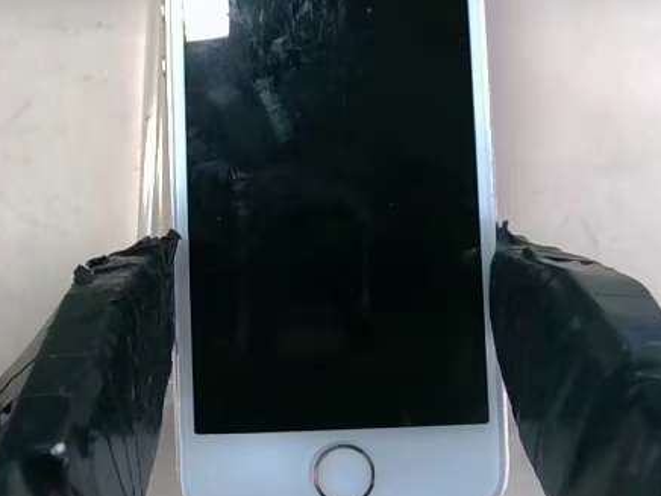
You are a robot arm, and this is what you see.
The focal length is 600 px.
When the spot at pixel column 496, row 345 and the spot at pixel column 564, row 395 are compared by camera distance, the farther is the spot at pixel column 496, row 345.
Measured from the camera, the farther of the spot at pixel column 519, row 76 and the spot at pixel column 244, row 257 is the spot at pixel column 519, row 76.
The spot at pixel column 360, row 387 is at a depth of 4 inches.
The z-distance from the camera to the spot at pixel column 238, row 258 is 4 inches.
